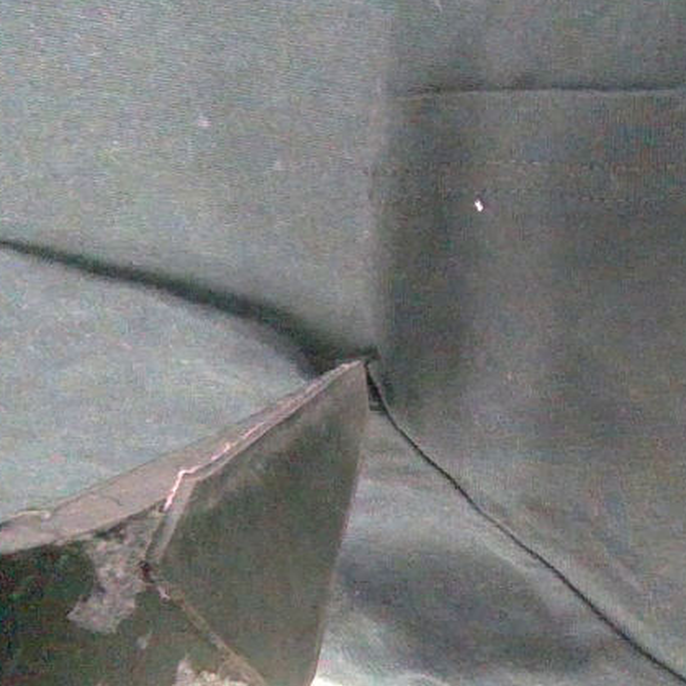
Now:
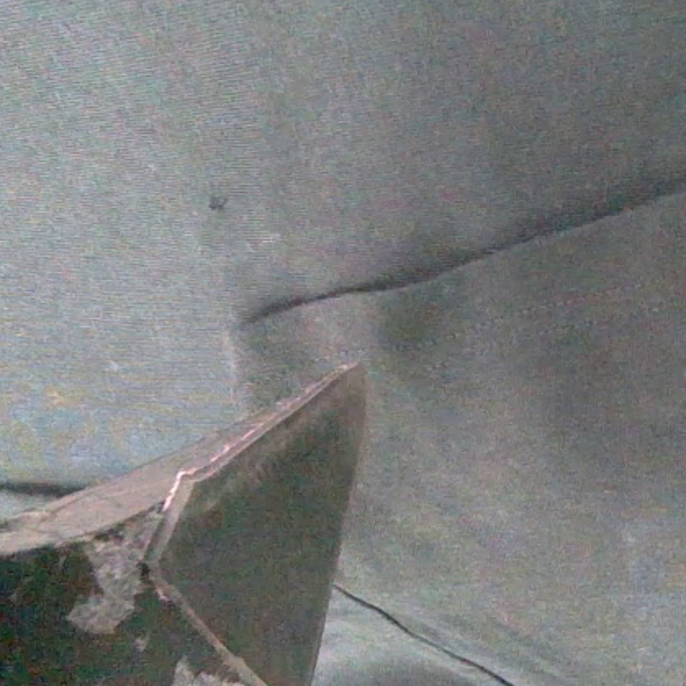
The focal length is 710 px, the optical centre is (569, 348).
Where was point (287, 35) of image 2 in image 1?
out of view
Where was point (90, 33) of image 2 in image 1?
out of view
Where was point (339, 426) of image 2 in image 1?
on the gripper
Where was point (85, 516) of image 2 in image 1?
on the gripper
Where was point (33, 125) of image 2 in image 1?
out of view
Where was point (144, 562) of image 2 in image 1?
on the gripper
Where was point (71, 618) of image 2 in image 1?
on the gripper
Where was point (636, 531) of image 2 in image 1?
out of view
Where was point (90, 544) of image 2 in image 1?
on the gripper
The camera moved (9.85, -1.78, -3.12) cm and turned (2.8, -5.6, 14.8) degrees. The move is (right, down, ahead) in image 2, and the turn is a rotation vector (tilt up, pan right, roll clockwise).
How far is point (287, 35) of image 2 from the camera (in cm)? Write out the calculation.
Match in image 1: out of view, so can't triangulate
Depth by eye ≈ 14.0 cm
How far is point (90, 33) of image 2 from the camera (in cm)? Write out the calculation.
Match in image 1: out of view, so can't triangulate
Depth by eye ≈ 14.9 cm
